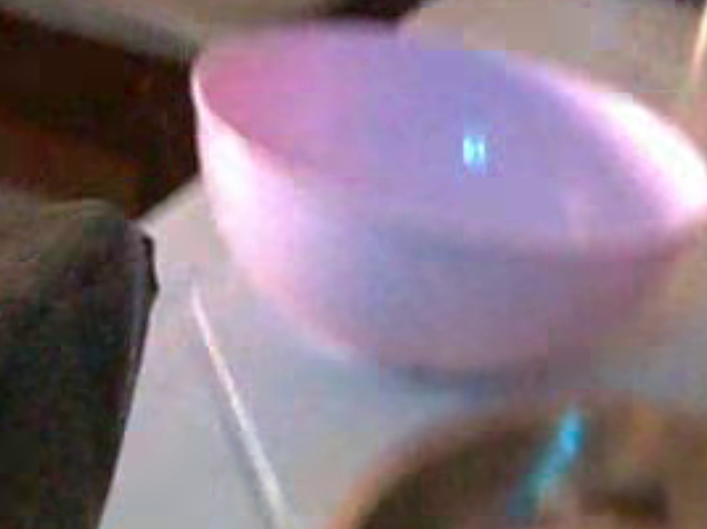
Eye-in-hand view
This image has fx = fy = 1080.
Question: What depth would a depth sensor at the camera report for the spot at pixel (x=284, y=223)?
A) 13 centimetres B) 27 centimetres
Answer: B

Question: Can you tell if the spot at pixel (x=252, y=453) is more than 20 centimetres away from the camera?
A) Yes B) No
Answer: A

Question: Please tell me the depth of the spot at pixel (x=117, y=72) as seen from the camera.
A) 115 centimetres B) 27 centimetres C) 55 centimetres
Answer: C

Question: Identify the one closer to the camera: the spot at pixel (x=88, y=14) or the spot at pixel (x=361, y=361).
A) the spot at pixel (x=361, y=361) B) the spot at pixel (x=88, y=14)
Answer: A

